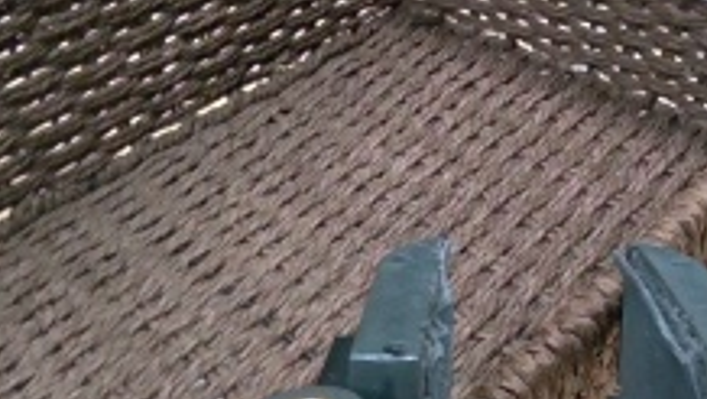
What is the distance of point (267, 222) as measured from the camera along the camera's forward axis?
0.295 meters

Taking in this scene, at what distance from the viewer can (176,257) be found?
0.290 meters

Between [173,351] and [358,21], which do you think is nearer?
[173,351]

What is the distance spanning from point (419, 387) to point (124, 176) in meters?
0.279

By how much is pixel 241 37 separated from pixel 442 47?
98mm

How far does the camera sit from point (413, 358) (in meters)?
0.074

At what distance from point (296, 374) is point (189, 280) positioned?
0.065m

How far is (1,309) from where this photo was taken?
0.936 feet

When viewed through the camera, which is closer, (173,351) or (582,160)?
(173,351)

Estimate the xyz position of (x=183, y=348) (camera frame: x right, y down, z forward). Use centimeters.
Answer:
(-5.8, 5.2, 25.6)

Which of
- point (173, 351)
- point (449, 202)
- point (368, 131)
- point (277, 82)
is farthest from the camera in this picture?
point (277, 82)

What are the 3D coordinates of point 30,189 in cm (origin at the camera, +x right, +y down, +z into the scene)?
(-12.9, -0.3, 31.6)

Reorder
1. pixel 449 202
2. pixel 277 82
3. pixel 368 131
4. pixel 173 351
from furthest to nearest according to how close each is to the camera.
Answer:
pixel 277 82, pixel 368 131, pixel 449 202, pixel 173 351

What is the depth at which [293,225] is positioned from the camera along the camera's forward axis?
0.954ft

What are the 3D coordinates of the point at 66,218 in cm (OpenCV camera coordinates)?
(-11.7, 0.9, 31.7)

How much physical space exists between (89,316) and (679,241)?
0.744ft

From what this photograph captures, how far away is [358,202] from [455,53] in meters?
0.110

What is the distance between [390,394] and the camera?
0.246 ft

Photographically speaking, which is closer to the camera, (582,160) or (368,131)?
(582,160)

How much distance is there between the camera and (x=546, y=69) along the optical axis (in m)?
0.336

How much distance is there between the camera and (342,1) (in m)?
0.371

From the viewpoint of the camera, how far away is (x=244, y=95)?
0.354m

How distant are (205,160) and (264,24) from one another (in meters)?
0.072
